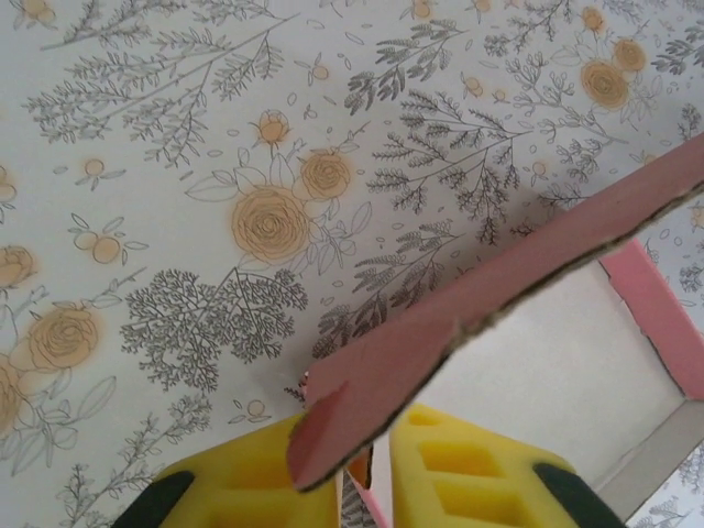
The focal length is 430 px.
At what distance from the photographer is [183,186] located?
0.216 meters

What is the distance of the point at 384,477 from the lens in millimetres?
203

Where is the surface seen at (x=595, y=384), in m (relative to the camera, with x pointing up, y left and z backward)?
(-0.068, -0.135, -0.240)

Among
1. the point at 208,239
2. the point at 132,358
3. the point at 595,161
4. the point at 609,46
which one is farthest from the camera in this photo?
the point at 609,46

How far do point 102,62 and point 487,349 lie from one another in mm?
253

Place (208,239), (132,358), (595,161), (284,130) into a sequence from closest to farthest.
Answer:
(132,358) < (208,239) < (284,130) < (595,161)

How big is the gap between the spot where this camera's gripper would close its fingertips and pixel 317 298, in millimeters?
128

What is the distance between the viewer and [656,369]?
0.831 feet

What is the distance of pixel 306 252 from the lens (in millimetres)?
223

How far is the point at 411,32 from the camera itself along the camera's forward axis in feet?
0.900

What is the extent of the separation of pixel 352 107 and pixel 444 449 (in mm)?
218

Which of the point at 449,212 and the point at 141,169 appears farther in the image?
the point at 449,212

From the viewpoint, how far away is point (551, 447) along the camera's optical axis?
0.735 ft

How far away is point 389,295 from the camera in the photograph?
22.9 cm

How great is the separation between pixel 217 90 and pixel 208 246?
8.9cm

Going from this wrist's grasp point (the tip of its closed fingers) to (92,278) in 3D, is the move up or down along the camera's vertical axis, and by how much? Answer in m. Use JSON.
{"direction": "up", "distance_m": 0.028}

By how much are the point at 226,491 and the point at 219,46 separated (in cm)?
24.4

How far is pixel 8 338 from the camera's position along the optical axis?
183 mm

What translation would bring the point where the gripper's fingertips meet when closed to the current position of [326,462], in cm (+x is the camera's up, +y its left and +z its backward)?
(0.3, 0.6, 2.7)

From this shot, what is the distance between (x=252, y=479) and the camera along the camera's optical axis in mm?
72

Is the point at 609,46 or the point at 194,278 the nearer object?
the point at 194,278

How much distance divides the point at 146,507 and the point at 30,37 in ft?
0.841

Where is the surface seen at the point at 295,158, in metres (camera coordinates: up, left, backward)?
(0.058, 0.033, -0.234)

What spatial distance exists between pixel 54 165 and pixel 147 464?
146 mm

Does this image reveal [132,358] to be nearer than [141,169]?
Yes

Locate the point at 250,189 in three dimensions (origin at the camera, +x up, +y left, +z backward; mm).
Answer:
(39, 55, -224)

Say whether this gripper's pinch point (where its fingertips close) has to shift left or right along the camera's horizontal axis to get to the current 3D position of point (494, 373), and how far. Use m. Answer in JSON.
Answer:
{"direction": "right", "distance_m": 0.072}
